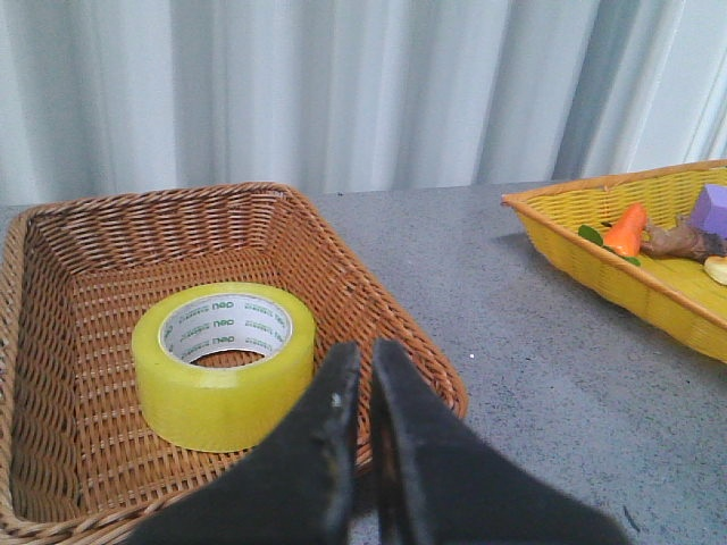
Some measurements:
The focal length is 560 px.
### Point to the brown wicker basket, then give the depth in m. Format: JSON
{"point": [375, 329], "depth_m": 0.378}

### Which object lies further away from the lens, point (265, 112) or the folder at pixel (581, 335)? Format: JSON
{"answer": null}

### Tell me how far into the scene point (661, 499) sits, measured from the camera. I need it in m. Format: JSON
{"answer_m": 0.341}

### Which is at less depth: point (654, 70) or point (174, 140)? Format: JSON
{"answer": "point (174, 140)"}

